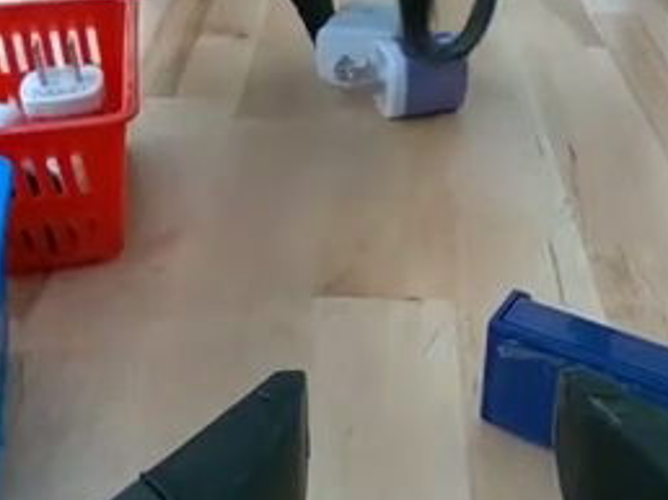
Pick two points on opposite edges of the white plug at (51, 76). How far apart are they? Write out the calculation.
True span ~ 2.9 cm
Opposite edges: (22, 81), (101, 70)
Span in pixels = sqrt((101 - 22)**2 + (81 - 70)**2) = 80 px
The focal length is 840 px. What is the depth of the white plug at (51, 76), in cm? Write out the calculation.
Distance from the camera = focal length * true span / span in pixels = 840 * 2.9 / 80 = 30.4 cm
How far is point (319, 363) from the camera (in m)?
0.241
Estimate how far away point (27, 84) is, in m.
0.312
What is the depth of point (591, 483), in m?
0.092
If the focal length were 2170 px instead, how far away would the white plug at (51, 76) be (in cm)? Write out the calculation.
Distance from the camera = focal length * true span / span in pixels = 2170 * 2.9 / 80 = 78.7 cm
